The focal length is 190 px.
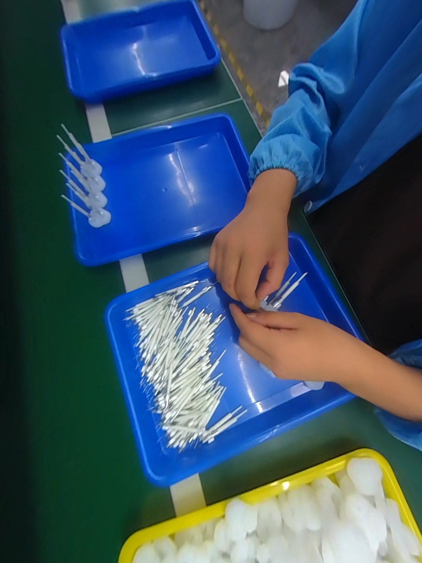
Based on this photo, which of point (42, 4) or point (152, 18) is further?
point (42, 4)

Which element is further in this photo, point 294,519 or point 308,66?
point 308,66

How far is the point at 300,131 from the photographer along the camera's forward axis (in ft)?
0.865

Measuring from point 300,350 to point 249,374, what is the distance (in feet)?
0.363

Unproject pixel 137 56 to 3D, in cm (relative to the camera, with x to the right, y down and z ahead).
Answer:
(-18.2, -55.6, 47.6)

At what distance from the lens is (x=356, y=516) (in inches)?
8.26

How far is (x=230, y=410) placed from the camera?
0.273 m

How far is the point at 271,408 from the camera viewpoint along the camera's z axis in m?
0.271

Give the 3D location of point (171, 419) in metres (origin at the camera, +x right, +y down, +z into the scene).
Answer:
(-0.053, 0.183, 0.256)

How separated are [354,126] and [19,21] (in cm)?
115.4

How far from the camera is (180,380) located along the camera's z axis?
0.904 feet

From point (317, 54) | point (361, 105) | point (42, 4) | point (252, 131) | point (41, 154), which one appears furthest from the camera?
point (41, 154)

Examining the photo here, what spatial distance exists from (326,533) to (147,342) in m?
0.295

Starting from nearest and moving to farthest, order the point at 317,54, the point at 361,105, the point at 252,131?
the point at 361,105, the point at 317,54, the point at 252,131

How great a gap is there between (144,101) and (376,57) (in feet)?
1.546

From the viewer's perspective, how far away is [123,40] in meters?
0.475

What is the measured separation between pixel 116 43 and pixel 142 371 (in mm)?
748

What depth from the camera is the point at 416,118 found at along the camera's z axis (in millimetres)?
169

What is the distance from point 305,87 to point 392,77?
123 millimetres

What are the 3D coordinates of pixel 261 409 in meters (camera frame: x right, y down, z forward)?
(0.072, 0.180, 0.272)

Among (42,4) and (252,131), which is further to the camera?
(42,4)

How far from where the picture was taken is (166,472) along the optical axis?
0.783ft

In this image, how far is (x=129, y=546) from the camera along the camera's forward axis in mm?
221
